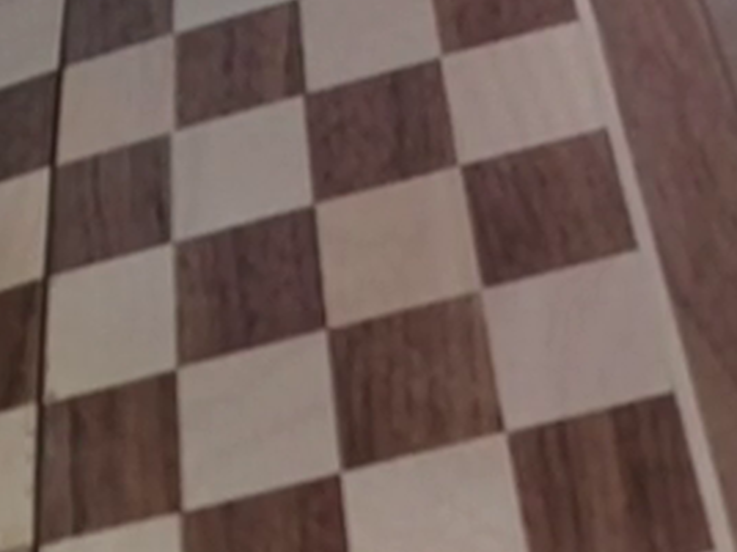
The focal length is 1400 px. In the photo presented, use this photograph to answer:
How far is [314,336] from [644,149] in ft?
0.235

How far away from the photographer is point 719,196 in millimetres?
251

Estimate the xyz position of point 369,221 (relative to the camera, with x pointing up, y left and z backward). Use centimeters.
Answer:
(1.1, 0.0, -27.3)

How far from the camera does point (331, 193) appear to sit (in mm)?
280

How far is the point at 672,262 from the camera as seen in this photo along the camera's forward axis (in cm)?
24.6

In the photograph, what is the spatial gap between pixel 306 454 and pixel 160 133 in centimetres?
9.2

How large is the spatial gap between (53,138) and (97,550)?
106 mm

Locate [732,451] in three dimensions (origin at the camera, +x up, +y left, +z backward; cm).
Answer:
(-2.9, -5.9, -22.1)

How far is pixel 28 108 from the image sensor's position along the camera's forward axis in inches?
12.74

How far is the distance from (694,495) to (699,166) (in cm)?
6.8

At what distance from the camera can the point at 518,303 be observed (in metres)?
0.251

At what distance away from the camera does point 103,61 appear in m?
0.325

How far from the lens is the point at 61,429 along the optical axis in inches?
10.49

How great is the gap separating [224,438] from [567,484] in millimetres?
65

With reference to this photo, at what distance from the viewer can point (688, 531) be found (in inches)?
8.52

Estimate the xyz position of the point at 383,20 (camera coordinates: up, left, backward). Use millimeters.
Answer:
(56, -3, -304)

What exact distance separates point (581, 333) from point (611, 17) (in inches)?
3.02

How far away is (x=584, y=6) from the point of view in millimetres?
289

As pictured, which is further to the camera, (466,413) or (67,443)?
(67,443)
